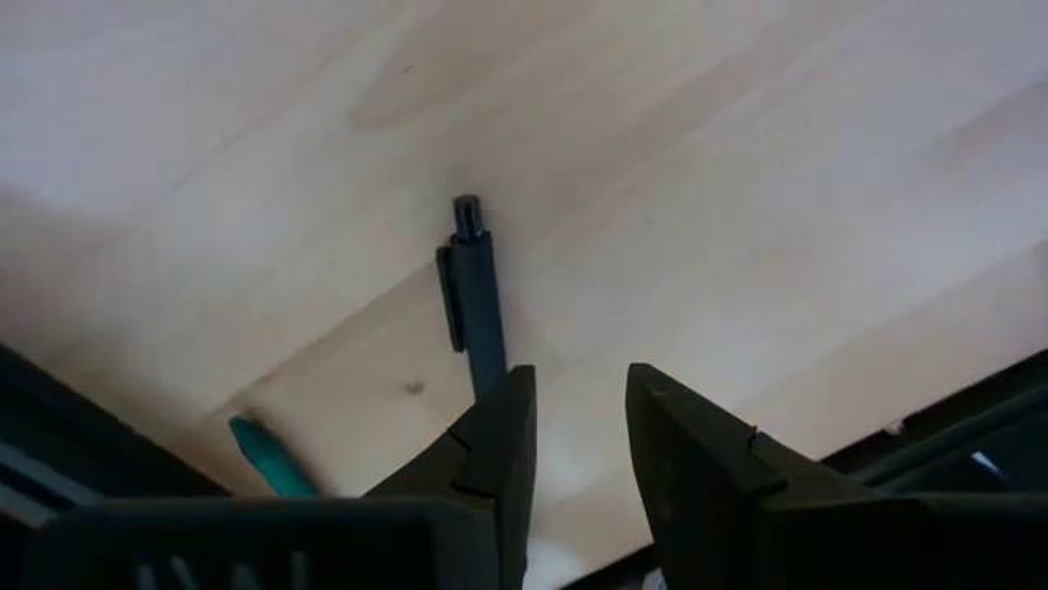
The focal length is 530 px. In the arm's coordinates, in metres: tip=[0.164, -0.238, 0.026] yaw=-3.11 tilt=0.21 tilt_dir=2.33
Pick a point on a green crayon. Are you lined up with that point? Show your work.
Green crayon: at (271, 459)
Going straight down, the gripper lands at: (547, 304)
Error right in the picture ≈ -0.081 m
Error up in the picture ≈ -0.043 m
Picture right, in the arm's axes = (cos(yaw), sin(yaw)) = (cos(-3.11), sin(-3.11)) = (-1.000, -0.032)
Picture up, in the arm's axes = (-sin(yaw), cos(yaw)) = (0.032, -1.000)
Move = error right · picture right + error up · picture up = -0.081 · (-1.000, -0.032) + (-0.043) · (0.032, -1.000) = (0.080, 0.046) m
Target = tip + move = (0.164, -0.238) + (0.080, 0.046) = (0.244, -0.192) m
Distance to move = √(0.080² + 0.046²) = 0.092 m
Lined up (within 0.02 m)? 0.092 ≥ 0.02, so no
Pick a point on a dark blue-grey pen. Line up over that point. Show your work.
Dark blue-grey pen: at (472, 295)
Going straight down, the gripper lands at: (547, 304)
Error right in the picture ≈ -0.020 m
Error up in the picture ≈ 0.007 m
Picture right, in the arm's axes = (cos(yaw), sin(yaw)) = (cos(-3.11), sin(-3.11)) = (-1.000, -0.032)
Picture up, in the arm's axes = (-sin(yaw), cos(yaw)) = (0.032, -1.000)
Move = error right · picture right + error up · picture up = -0.020 · (-1.000, -0.032) + 0.007 · (0.032, -1.000) = (0.020, -0.006) m
Target = tip + move = (0.164, -0.238) + (0.020, -0.006) = (0.184, -0.244) m
Distance to move = √(0.020² + (-0.006)²) = 0.021 m
Already lined up (within 0.02 m)? 0.021 ≥ 0.02, so no
